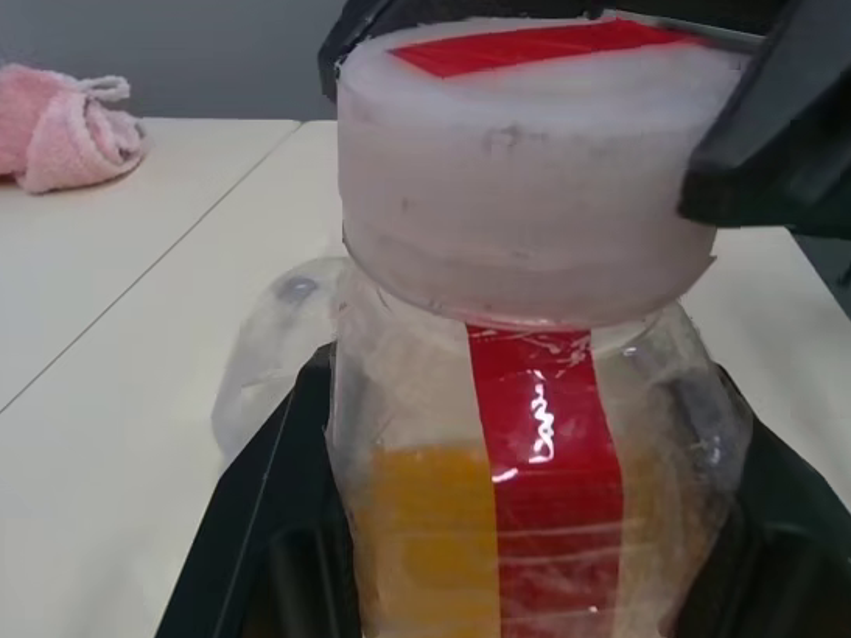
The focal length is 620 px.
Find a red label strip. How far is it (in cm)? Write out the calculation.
Location: (551, 550)
Endpoints: (494, 501), (621, 488)
Span in the image = √((621 - 494)² + (501 - 488)²) = 128 px
True span ≈ 1.2 cm
Depth = focal length × true span / span in the image = 620 × 1.2 / 128 = 5.8 cm
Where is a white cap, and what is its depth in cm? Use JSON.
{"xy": [509, 192], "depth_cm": 5.3}
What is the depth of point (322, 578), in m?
0.061
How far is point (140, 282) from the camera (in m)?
0.371
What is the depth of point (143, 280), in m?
0.372
